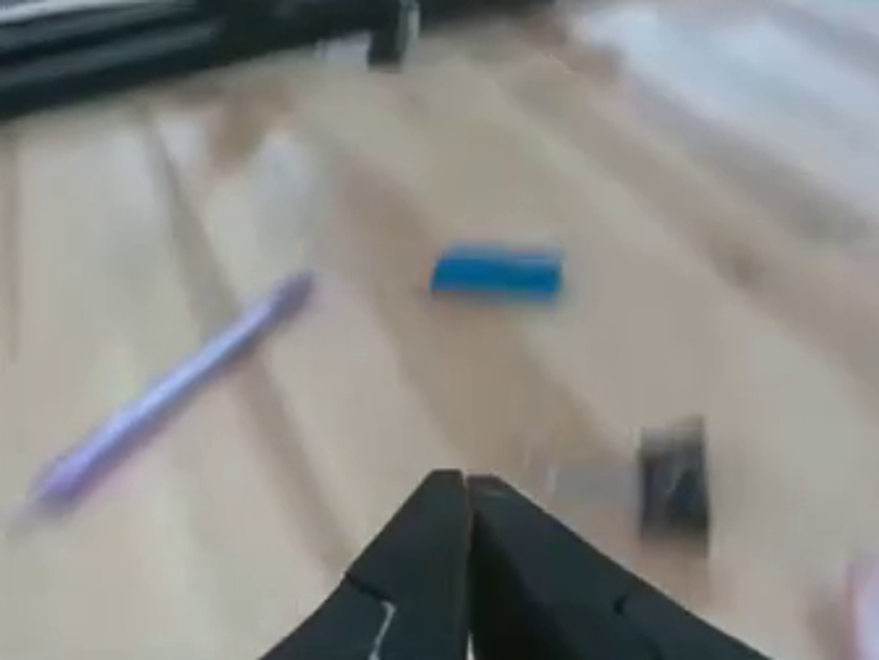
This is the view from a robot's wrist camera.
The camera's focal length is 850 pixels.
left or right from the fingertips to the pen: left
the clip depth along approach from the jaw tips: 5 inches
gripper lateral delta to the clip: right 3 inches
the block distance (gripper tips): 9 inches
